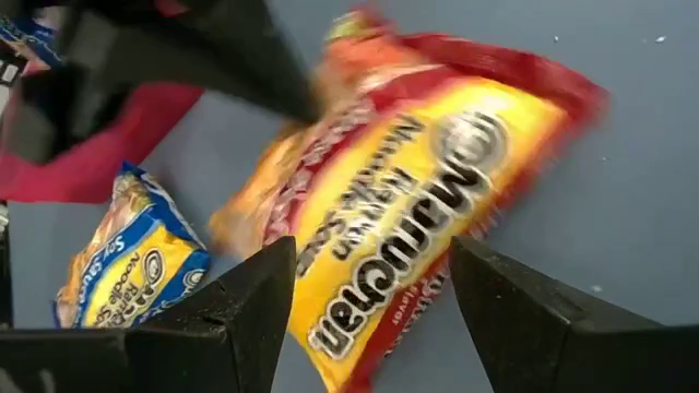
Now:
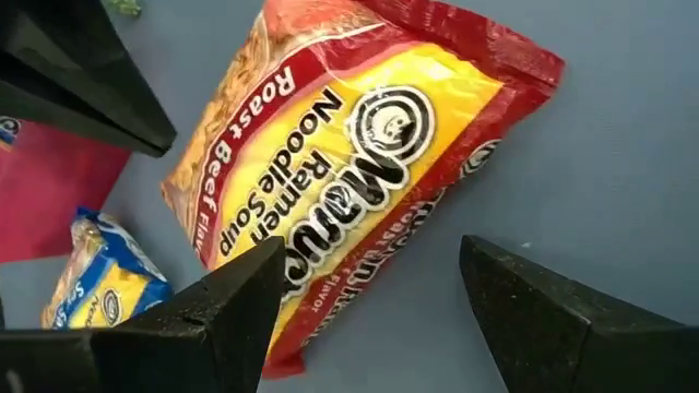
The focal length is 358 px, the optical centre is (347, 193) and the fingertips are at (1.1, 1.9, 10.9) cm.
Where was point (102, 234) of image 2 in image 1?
[148, 193]
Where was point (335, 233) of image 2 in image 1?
[422, 242]
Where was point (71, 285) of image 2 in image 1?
[110, 237]
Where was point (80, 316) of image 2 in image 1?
[116, 268]
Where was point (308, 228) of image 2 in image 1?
[396, 239]
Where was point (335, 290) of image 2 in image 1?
[413, 302]
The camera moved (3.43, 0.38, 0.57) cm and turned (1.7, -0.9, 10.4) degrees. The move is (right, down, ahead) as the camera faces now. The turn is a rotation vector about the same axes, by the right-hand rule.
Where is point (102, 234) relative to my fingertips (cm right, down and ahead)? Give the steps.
In image 1: (148, 193)
Lens distortion: small
With the camera's turn undone = (148, 193) rotated by (-1.7, 0.9, -10.4) degrees = (159, 239)
Disparity in x = 159 - 102 = 57 px
Pixels from centre = 159 - 347 = -188 px
Depth = (focal length * move right - pixels from centre * move ahead) / disparity = (358 * 3.43 - (-188) * 0.57) / 57 = (1227.94 - (-107.16)) / 57 = 1335.1 / 57 = 23.4 cm
Right of the camera: about -16.2 cm
Down from the camera: about 2.7 cm
From the fingertips = (right, down, depth) - fingertips = (-16.2, 2.7, 23.4) - (1.1, 1.9, 10.9) = (-17.3, 0.8, 12.5) cm
Between the fingers? no
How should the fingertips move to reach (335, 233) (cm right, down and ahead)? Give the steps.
In image 1: (422, 242)
Lens distortion: small
With the camera's turn undone = (422, 242) rotated by (-1.7, 0.9, -10.4) degrees = (437, 238)
Disparity in x = 437 - 335 = 102 px
Pixels from centre = 437 - 347 = 90 px
Depth = (focal length * move right - pixels from centre * move ahead) / disparity = (358 * 3.43 - 90 * 0.57) / 102 = (1227.94 - 51.3) / 102 = 1176.64 / 102 = 11.5 cm
Right of the camera = (x - centre x) * depth / focal length = (335 - 347) * 11.5 / 358 = -0.4 cm
Down from the camera = (y - centre y) * depth / focal length = (233 - 193) * 11.5 / 358 = 1.3 cm
From the fingertips = (right, down, depth) - fingertips = (-0.4, 1.3, 11.5) - (1.1, 1.9, 10.9) = (-1.5, -0.6, 0.6) cm
Between the fingers? maybe
